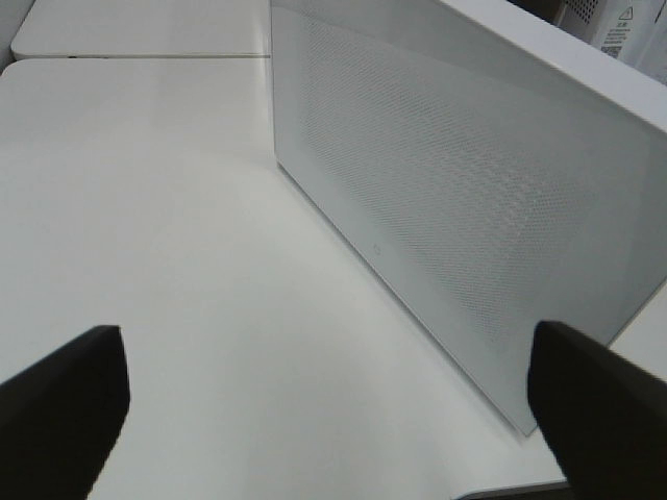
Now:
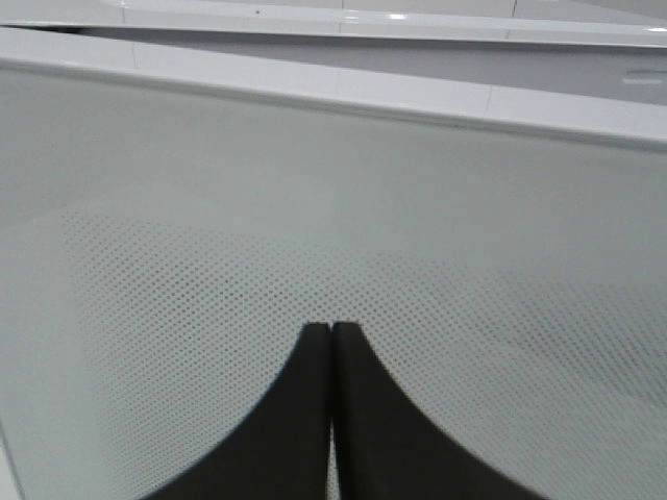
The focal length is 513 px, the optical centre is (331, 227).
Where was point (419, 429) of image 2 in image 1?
on the gripper
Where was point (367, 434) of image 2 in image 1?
on the gripper
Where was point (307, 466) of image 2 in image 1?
on the gripper
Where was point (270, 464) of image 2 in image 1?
on the gripper
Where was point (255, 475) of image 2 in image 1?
on the gripper
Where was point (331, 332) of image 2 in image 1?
on the gripper
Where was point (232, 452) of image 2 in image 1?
on the gripper
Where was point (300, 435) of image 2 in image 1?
on the gripper
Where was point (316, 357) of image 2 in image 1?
on the gripper
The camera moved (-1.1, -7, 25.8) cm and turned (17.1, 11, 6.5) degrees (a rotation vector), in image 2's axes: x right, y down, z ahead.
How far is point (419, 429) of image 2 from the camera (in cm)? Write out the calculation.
In image 1: it moves with the camera, so can't triangulate
Depth ≈ 7.5 cm
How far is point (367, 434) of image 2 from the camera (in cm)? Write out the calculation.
In image 1: it moves with the camera, so can't triangulate
Depth ≈ 7.3 cm
